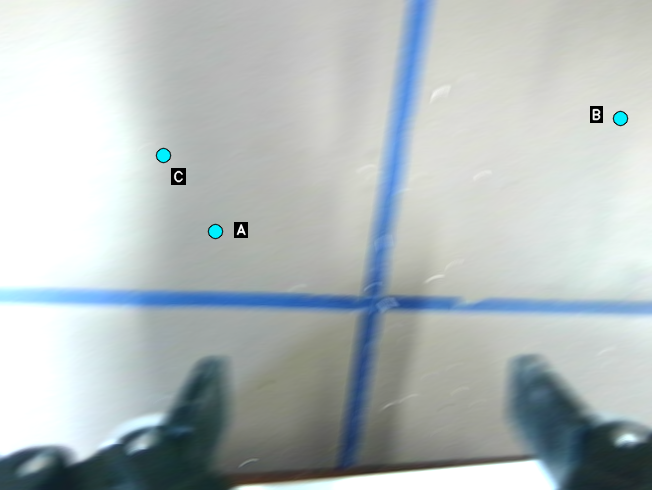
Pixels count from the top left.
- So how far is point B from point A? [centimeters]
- 23.3 centimeters
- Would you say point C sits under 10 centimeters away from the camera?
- no
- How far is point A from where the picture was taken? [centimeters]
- 26.4 centimeters
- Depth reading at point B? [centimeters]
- 26.4 centimeters
